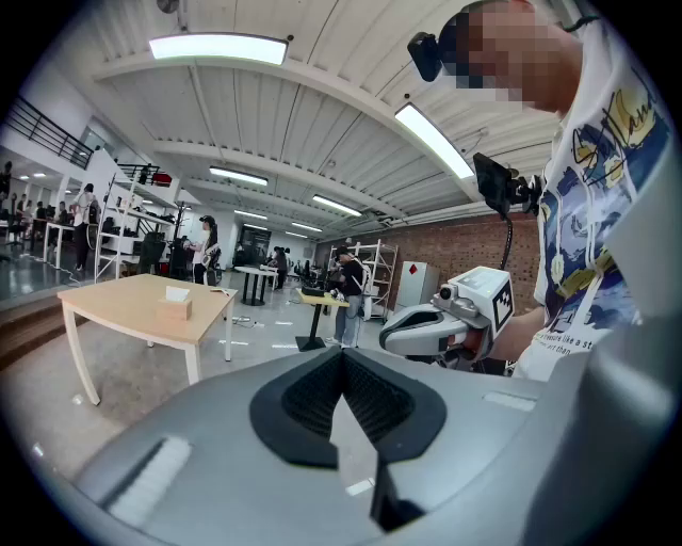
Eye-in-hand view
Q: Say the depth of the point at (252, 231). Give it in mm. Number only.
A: 5776
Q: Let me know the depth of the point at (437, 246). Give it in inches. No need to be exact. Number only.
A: 119
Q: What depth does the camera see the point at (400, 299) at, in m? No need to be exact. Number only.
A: 2.97
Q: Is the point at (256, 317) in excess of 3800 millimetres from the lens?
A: no
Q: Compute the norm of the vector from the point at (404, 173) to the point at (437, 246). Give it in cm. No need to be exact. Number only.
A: 163
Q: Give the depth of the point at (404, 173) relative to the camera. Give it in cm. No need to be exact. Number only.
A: 234
